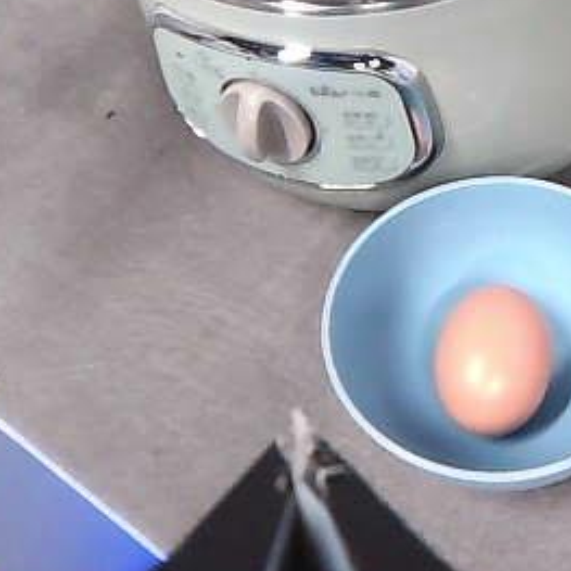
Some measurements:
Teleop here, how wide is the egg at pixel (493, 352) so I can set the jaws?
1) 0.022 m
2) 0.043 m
2)
